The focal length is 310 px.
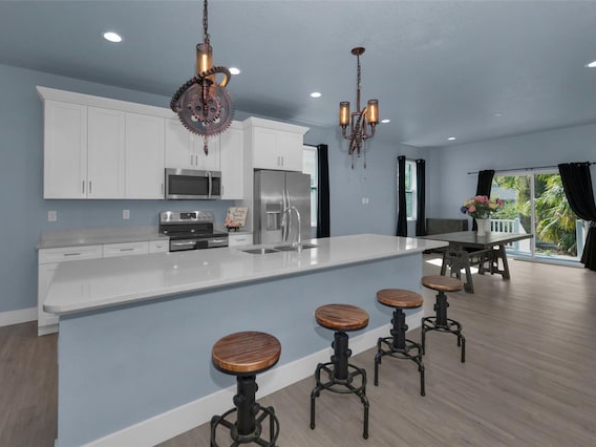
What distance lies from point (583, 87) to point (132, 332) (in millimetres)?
5608

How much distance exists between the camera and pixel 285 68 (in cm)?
340

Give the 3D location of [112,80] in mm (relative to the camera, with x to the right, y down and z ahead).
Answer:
(-2164, -1670, 3611)

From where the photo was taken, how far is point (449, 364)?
2.60 meters

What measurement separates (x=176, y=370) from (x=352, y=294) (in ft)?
5.02

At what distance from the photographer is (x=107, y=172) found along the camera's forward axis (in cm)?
354

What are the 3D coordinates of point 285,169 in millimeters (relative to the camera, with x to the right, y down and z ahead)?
(-189, -818, 4766)

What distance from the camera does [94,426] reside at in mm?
1504

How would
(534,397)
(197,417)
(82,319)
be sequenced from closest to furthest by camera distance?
(82,319) < (197,417) < (534,397)

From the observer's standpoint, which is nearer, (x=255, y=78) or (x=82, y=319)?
(x=82, y=319)

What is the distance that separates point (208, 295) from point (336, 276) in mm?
1117

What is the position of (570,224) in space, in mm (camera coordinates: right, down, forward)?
(5476, 12, 6496)

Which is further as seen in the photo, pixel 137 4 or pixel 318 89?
pixel 318 89

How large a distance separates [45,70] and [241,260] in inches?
131

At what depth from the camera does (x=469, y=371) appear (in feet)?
8.16

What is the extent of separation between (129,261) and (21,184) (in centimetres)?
248

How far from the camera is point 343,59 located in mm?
3169

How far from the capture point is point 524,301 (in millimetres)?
4229

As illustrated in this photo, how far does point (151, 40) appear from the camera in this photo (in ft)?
9.09

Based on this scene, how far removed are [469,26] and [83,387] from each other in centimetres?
363

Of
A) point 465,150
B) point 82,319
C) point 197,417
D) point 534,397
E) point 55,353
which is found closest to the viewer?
point 82,319

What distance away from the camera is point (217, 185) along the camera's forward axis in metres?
4.25

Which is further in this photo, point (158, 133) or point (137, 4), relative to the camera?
point (158, 133)
